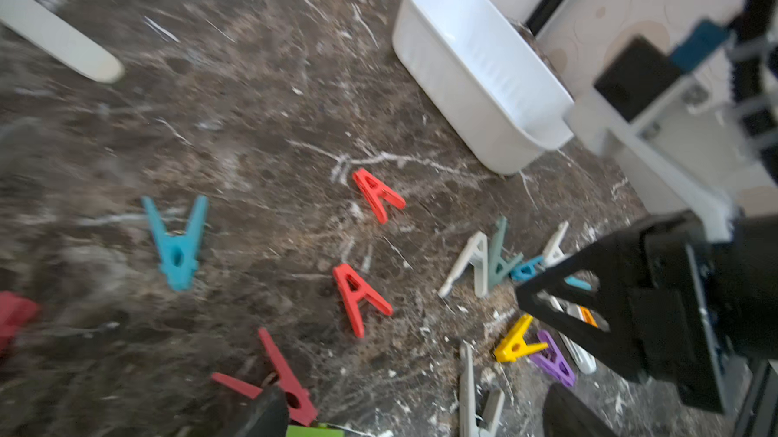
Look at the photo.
1. What distance separates the grey clothespin from the camera? Tell me briefly.
From the viewpoint of this photo, the grey clothespin is 19.5 cm away.
2. The gripper must shift which way to line up with the grey clothespin, left or right? Tell me briefly.
For alignment with the grey clothespin, the direction of travel is right.
